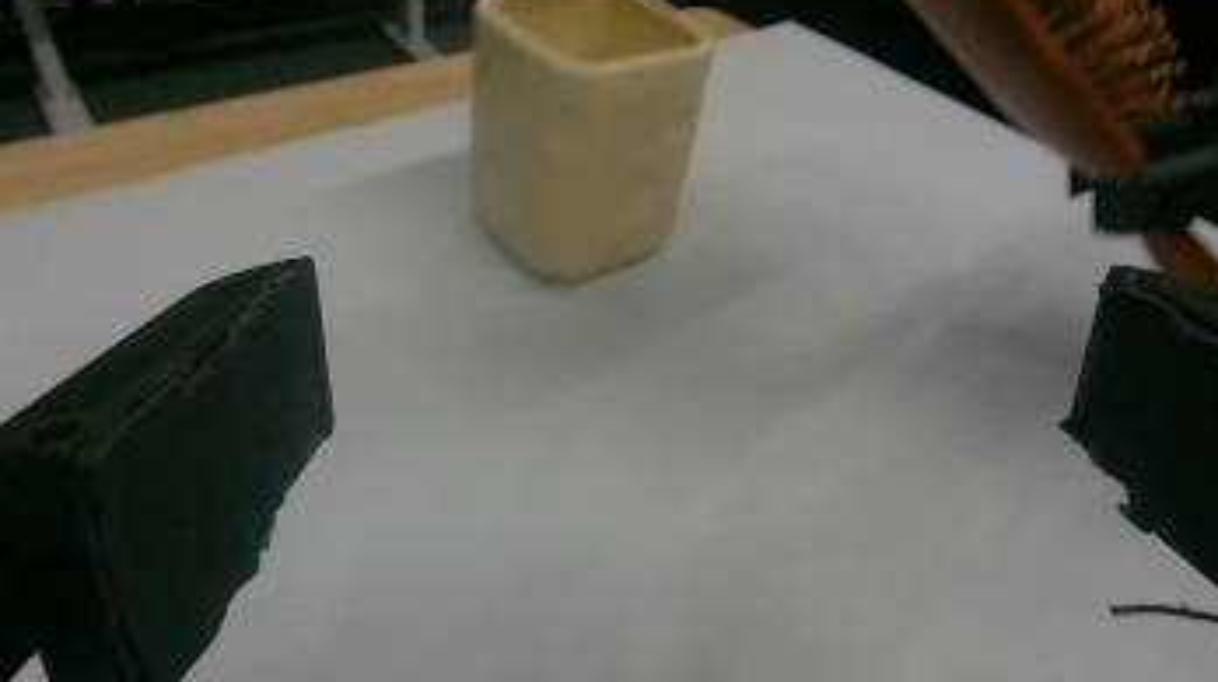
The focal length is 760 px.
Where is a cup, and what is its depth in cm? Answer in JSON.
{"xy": [589, 120], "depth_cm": 29.5}
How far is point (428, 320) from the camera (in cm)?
32.7
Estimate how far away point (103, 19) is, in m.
1.802
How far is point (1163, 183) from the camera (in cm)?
24.3
